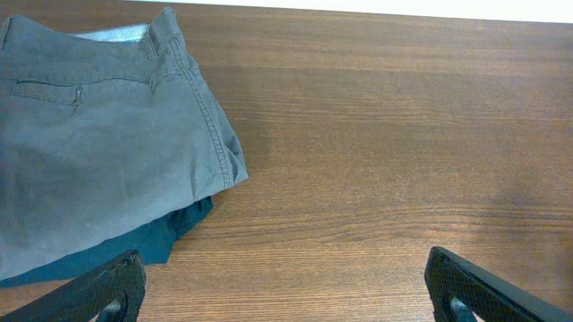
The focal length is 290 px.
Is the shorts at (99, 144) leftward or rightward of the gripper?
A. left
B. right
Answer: A
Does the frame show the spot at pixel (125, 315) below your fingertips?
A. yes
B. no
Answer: A
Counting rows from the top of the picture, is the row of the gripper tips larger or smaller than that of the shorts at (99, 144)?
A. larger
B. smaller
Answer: A
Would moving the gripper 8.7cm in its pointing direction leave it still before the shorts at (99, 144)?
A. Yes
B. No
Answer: A
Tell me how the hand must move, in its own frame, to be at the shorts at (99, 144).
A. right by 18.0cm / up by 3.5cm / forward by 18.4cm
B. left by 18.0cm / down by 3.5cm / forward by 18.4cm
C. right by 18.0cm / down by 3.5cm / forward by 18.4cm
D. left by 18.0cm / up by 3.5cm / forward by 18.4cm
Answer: B
